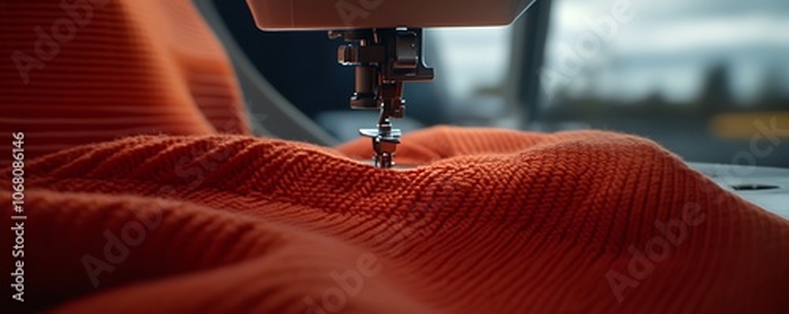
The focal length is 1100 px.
(1) Judging from the image, how far is the metal machine part @ [382, 79] from pixel [112, 229]? A rough figure will do.
Solution: 16 centimeters
(2) From the camera's point of view, is pixel [175, 213] or the metal machine part @ [382, 79] farther away?
Solution: the metal machine part @ [382, 79]
(3) Is pixel [112, 229] further away from the camera than pixel [68, 32]? (yes/no)
Solution: no
(4) What depth does the camera see pixel [739, 237] at? A rough figure will do.
Solution: 35 centimeters
(5) What is the true 3D distance from pixel [739, 237] to pixel [68, 32]? A rough figure will do.
Solution: 32 centimeters
